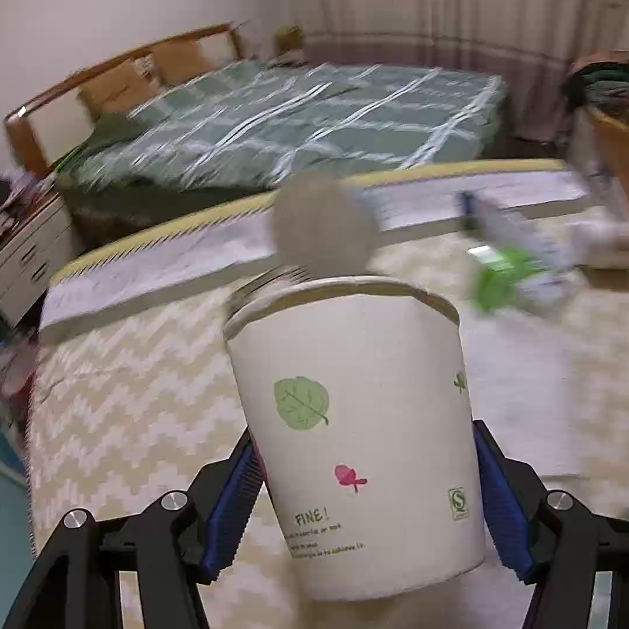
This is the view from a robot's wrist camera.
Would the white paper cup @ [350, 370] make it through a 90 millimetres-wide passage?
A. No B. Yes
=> B
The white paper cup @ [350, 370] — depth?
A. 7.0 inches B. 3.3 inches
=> B
